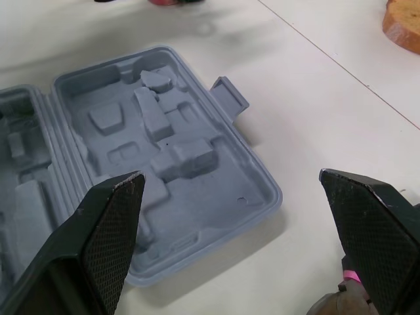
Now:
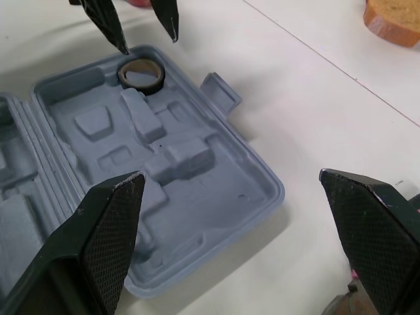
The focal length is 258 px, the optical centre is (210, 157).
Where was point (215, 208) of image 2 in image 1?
[214, 208]
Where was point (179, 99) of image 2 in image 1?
[189, 100]
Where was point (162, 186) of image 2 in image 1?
[165, 183]
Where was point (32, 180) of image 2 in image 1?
[46, 168]
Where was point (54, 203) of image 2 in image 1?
[64, 191]
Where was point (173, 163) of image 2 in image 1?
[177, 161]
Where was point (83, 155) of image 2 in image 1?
[94, 148]
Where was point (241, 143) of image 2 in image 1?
[245, 147]
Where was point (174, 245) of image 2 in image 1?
[171, 240]
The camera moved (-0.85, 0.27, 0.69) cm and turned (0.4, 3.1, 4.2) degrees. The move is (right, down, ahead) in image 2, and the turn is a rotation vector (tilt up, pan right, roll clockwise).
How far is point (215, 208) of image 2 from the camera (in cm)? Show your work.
In image 1: (214, 208)
Lens distortion: small
Without the rotation = (214, 208) rotated by (-0.4, -3.1, -4.2) degrees = (204, 210)
Shift in x = 204 − 215 = -11 px
Pixels from centre = 204 − 210 = -6 px
Depth = (focal length × move right − pixels from centre × move ahead) ÷ shift = (258 × (-0.85) − (-6) × 0.69) ÷ (-11) = (-219.3 − (-4.14)) ÷ (-11) = -215.16 ÷ (-11) = 19.6 cm
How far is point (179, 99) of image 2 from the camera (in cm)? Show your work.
In image 1: (189, 100)
Lens distortion: small
Without the rotation = (189, 100) rotated by (-0.4, -3.1, -4.2) degrees = (171, 104)
Shift in x = 171 − 179 = -8 px, too small to triangulate
Estimated depth ≈ 23.5 cm
